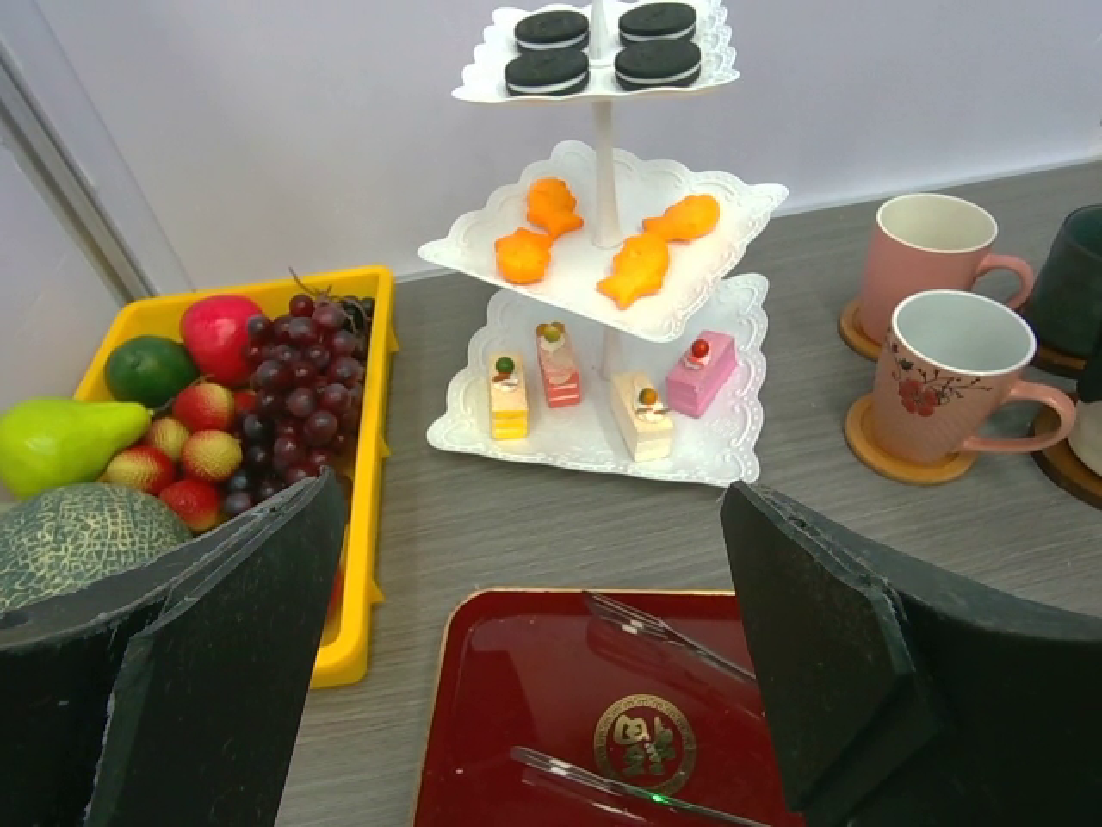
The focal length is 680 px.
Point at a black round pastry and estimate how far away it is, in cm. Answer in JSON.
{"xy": [651, 64], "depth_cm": 34.7}
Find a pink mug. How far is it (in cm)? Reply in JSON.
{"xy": [958, 348], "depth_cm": 45.1}
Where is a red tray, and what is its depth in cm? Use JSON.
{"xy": [541, 676], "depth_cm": 40.2}
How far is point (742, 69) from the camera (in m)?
0.63
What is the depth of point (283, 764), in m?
0.12
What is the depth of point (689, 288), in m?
0.43
